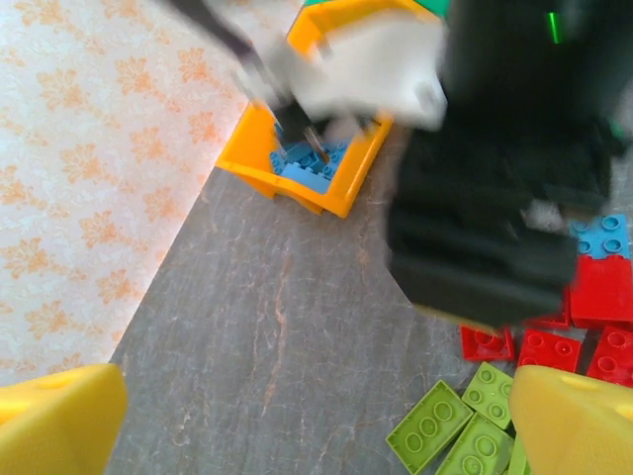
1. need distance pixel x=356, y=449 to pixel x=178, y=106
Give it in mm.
529 mm
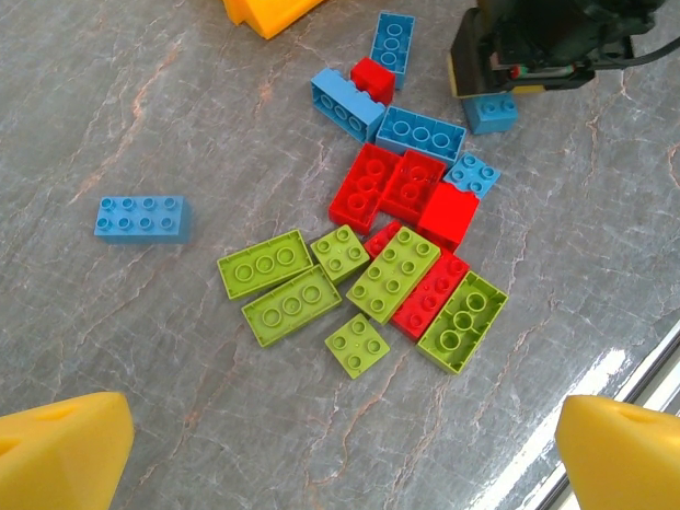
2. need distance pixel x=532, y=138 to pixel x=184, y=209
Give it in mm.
287 mm
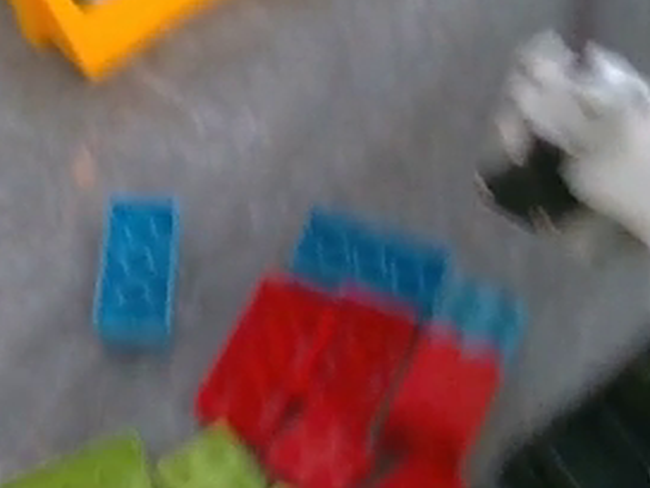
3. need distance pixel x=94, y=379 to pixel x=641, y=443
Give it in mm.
235 mm
